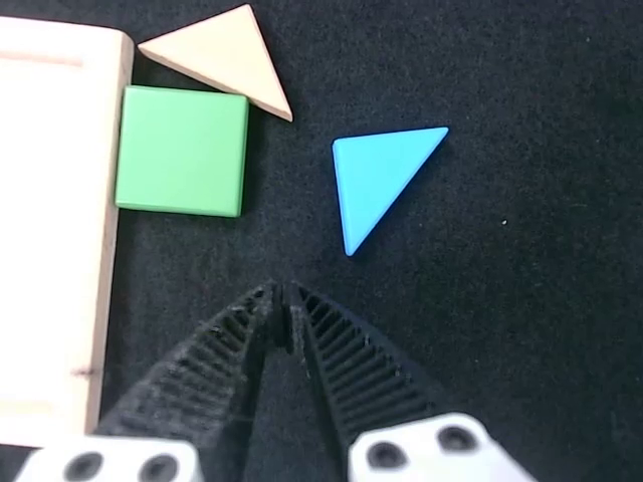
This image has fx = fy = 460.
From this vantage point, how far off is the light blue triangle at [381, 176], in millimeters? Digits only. 135
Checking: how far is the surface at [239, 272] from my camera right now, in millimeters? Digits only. 141
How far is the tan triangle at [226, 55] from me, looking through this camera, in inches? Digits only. 5.4
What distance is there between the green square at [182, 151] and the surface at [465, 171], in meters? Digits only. 0.087
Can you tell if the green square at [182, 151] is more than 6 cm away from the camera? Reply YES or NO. YES
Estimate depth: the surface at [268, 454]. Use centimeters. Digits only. 14.1
